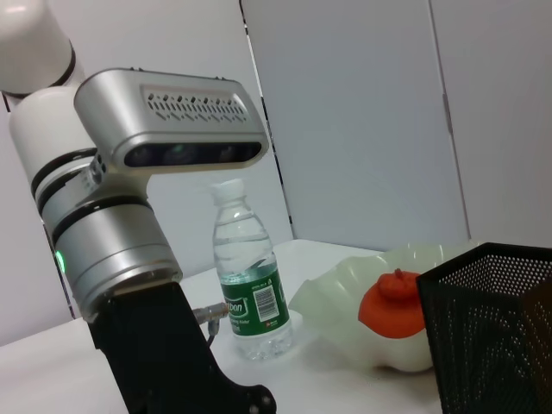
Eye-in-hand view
Prompt: depth from camera for point (x=517, y=65)
No need to be exact.
Response: 525 millimeters

Prompt: Check whether the distance from the camera to point (x=386, y=204) exceeds 510 millimeters. (yes/no)
Response: yes

Prompt: Which one is more in the foreground, point (x=403, y=214) or point (x=416, y=267)?
Response: point (x=416, y=267)

Prompt: Guess how far point (x=103, y=326) is from the lens. No need to be exact.
Response: 269 millimeters

Prompt: Determine whether point (x=533, y=154) is located at a distance greater than 300 millimeters from the camera. (yes/no)
Response: yes

Prompt: Quick one: depth of point (x=10, y=146)? No need to be exact.
Response: 781 millimeters

Prompt: Next, the distance between point (x=517, y=65) and point (x=10, y=146). No need to be exact.
Response: 687 millimeters

